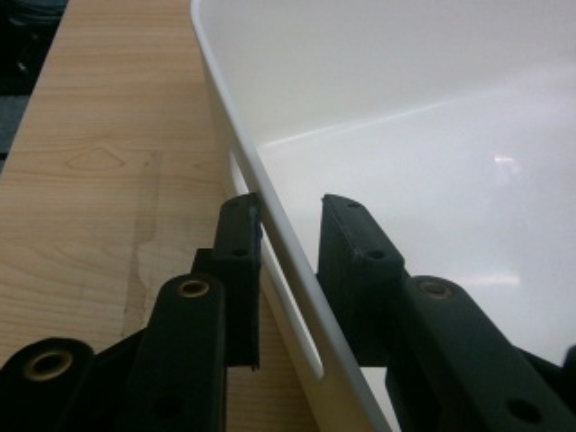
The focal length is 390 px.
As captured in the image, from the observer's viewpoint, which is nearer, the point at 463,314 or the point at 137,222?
the point at 463,314

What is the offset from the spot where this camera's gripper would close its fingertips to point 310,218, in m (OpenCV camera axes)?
(0.011, -0.006, 0.082)

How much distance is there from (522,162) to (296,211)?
0.427ft

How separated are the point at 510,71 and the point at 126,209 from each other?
24.1cm

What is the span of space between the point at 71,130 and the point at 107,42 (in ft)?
0.265

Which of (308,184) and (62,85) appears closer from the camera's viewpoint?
(308,184)

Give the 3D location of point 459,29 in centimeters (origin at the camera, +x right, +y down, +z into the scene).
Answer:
(9.1, -9.9, 21.5)

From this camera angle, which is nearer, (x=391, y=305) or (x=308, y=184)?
(x=391, y=305)

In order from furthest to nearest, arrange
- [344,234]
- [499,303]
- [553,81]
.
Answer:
[553,81] → [499,303] → [344,234]

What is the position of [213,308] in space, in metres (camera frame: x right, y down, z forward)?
(-0.013, 0.016, 0.066)

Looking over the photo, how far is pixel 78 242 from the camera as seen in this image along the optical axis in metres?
0.179

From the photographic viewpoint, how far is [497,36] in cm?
23.0

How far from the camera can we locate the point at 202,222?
19.0 centimetres

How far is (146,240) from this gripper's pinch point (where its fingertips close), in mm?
96

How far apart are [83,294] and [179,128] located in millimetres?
105

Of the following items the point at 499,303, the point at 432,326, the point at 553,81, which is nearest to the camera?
the point at 432,326

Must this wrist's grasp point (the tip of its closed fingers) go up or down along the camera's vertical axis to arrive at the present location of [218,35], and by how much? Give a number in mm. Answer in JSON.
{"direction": "up", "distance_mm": 82}

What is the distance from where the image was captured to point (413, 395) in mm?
70

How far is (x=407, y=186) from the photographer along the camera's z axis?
0.211m

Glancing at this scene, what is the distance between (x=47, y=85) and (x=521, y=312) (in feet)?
0.939

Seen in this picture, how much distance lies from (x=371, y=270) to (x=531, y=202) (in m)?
0.174

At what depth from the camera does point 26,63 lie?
1.057m

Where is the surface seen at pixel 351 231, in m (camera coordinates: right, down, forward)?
(0.014, 0.003, 0.088)

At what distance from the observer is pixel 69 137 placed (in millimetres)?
211

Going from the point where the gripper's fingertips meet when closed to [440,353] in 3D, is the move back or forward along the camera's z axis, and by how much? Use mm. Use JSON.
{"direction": "back", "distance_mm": 53}

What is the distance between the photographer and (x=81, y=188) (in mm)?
194

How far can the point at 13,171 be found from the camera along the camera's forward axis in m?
0.196
